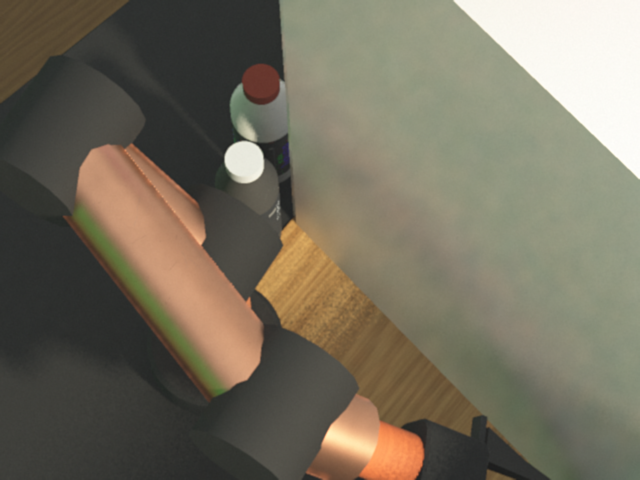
Determine whether the surface at 429,36 or the bottle seen at 263,116 is closer to the camera.
=> The surface at 429,36.
Which one is closer up, the surface at 85,379 or the surface at 564,315?
=> The surface at 564,315.
So how far is the surface at 85,379 from the bottle seen at 263,116? A rough figure will do. Say it as you would aloud.
=> Twenty-six centimetres.
Find the distance between the surface at 486,462 and the camera. A rough figure will do. Say it as you would aloud.
=> One hundred eighty-one centimetres.
